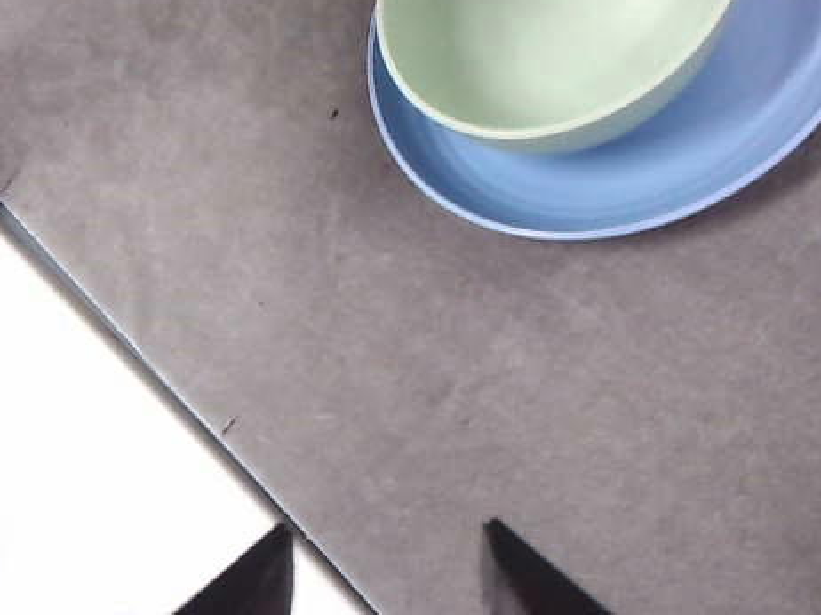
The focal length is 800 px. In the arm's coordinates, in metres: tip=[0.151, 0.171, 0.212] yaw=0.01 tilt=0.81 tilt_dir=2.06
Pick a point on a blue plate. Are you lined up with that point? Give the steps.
Blue plate: pixel (805, 13)
Where the gripper would land, going straight down: (615, 598)
Error right in the image ≈ 0.090 m
Error up in the image ≈ 0.211 m
Image right, in the arm's axes = (cos(yaw), sin(yaw)) = (cos(0.01), sin(0.01)) = (1.000, 0.010)
Image up, in the arm's axes = (-sin(yaw), cos(yaw)) = (-0.010, 1.000)
Move = error right × image right + error up × image up = 0.090 × (1.000, 0.010) + 0.211 × (-0.010, 1.000) = (0.088, 0.212) m
Target = tip + move = (0.151, 0.171) + (0.088, 0.212) = (0.239, 0.383) m
Length of the move = √(0.088² + 0.212²) = 0.230 m
Lined up (within 0.02 m)? 0.230 ≥ 0.02, so no
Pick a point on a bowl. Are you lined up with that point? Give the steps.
Bowl: pixel (530, 39)
Where the gripper would land, going straight down: (615, 598)
Error right in the image ≈ -0.015 m
Error up in the image ≈ 0.234 m
Image right, in the arm's axes = (cos(yaw), sin(yaw)) = (cos(0.01), sin(0.01)) = (1.000, 0.010)
Image up, in the arm's axes = (-sin(yaw), cos(yaw)) = (-0.010, 1.000)
Move = error right × image right + error up × image up = -0.015 × (1.000, 0.010) + 0.234 × (-0.010, 1.000) = (-0.017, 0.234) m
Target = tip + move = (0.151, 0.171) + (-0.017, 0.234) = (0.134, 0.405) m
Length of the move = √((-0.017)² + 0.234²) = 0.235 m
Lined up (within 0.02 m)? 0.235 ≥ 0.02, so no
